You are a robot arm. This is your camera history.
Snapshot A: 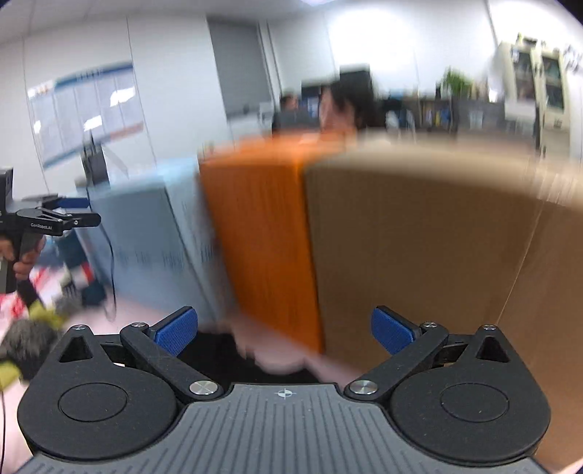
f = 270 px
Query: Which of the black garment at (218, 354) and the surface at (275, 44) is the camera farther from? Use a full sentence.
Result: Comparing how far the black garment at (218, 354) and the surface at (275, 44) are from the camera, the farther is the surface at (275, 44).
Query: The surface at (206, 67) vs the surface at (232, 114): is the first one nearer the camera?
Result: yes
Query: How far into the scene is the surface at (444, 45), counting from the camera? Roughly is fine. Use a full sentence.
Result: The surface at (444, 45) appears at a camera distance of 2.3 meters.
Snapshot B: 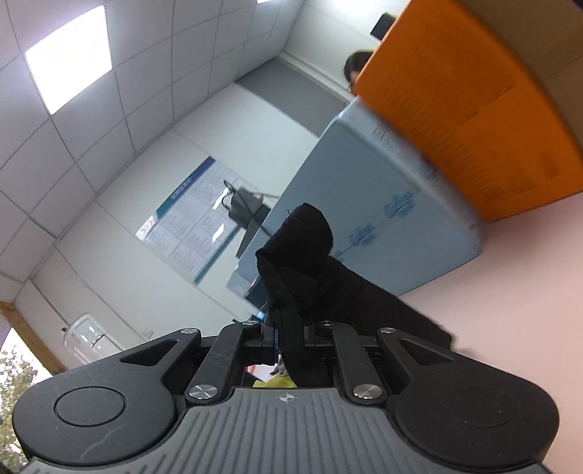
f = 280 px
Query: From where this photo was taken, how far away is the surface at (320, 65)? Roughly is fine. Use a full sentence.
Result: From the viewpoint of this photo, the surface at (320, 65) is 3.7 meters away.
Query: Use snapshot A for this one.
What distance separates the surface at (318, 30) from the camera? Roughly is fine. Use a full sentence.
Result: The surface at (318, 30) sits 3.0 meters from the camera.
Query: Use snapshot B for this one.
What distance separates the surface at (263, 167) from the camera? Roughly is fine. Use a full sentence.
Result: The surface at (263, 167) is at a depth of 3.1 meters.
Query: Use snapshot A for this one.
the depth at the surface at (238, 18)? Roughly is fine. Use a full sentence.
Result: The surface at (238, 18) is at a depth of 2.9 meters.
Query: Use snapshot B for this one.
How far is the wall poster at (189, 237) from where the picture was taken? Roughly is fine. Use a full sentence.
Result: The distance between the lens and the wall poster at (189, 237) is 2.6 meters.
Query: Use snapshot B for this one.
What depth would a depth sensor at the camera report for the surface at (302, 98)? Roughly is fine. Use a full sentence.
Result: The camera is separated from the surface at (302, 98) by 3.6 meters.
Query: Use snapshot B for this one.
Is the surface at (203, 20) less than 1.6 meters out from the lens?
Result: no
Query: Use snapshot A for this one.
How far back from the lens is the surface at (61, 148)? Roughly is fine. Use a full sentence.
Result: Along the camera's viewing axis, the surface at (61, 148) is 1.8 meters out.
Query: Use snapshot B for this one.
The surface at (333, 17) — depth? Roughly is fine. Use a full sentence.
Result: The distance from the camera to the surface at (333, 17) is 3.0 meters.
